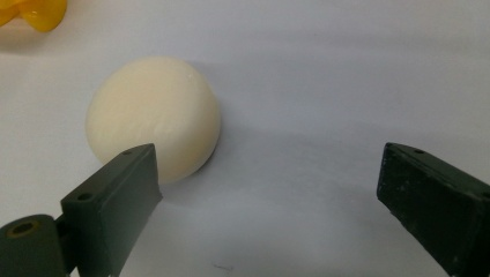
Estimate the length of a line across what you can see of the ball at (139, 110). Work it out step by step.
Real size ≈ 6.7 cm
Edge pixels: (94, 96), (218, 137)
Size in pixels = √((218 − 94)² + (137 − 96)²) = 131 px
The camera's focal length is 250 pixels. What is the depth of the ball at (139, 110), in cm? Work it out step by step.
Depth = focal length × real size ÷ size in pixels = 250 × 6.7 ÷ 131 = 12.8 cm
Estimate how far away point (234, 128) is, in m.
0.149
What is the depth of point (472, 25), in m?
0.144
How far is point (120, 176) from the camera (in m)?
0.071
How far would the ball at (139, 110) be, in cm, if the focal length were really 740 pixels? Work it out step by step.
Depth = focal length × real size ÷ size in pixels = 740 × 6.7 ÷ 131 = 37.8 cm
